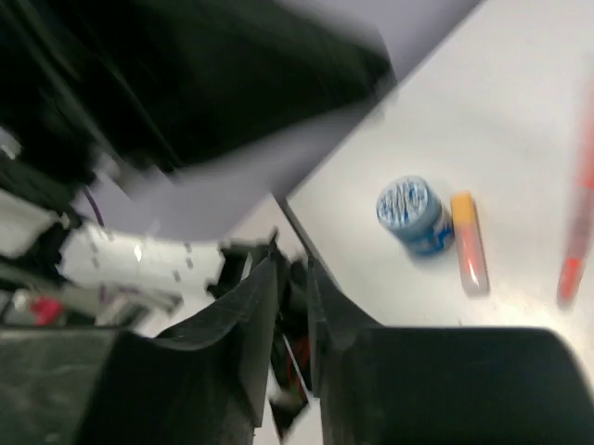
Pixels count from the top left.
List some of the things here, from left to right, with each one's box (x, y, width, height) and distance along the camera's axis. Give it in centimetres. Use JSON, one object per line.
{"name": "blue round container", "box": [376, 177, 78, 78], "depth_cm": 38.5}
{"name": "orange capped tube", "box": [451, 192, 38, 104], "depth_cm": 36.5}

